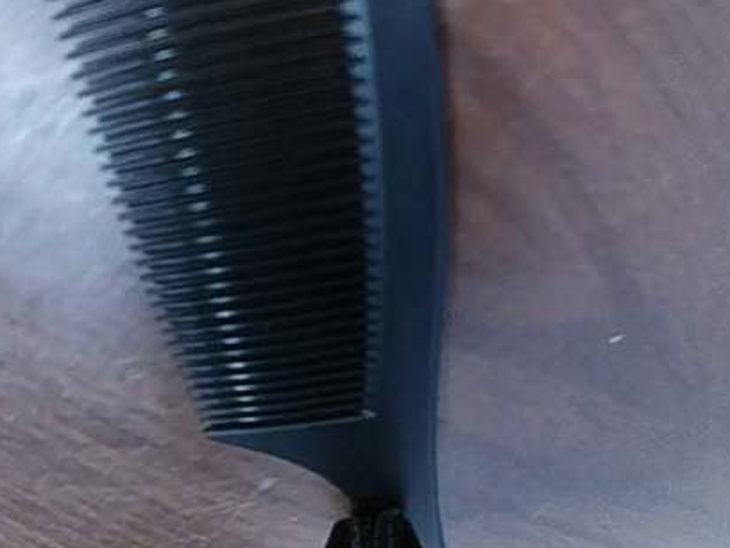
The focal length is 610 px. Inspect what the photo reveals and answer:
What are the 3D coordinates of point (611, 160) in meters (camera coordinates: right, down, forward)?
(0.027, -0.012, 0.061)

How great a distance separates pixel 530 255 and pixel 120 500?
77 millimetres

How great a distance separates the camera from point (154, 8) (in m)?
0.05

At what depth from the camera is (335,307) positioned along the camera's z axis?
7.0cm

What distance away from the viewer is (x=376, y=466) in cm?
8.8

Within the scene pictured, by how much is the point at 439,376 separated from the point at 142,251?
1.57 inches

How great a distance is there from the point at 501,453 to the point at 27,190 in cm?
7.4

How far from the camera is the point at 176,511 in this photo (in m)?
0.10

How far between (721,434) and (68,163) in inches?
4.27

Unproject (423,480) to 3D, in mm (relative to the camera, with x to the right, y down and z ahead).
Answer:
(9, 32, 91)

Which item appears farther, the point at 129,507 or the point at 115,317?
the point at 129,507

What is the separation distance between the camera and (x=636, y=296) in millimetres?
72

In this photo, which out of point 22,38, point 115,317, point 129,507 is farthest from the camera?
point 129,507

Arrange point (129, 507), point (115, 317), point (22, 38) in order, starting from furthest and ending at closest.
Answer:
point (129, 507)
point (115, 317)
point (22, 38)

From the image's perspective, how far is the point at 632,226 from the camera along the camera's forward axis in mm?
66

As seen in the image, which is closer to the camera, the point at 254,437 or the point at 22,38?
the point at 22,38

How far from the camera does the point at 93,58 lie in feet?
0.17

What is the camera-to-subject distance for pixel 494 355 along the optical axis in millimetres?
76

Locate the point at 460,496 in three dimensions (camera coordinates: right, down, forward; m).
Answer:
(0.016, 0.037, 0.095)

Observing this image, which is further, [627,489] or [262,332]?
[627,489]

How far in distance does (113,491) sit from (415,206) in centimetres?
7.0

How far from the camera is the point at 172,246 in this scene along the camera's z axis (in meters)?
0.06

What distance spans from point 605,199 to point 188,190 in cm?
4.5
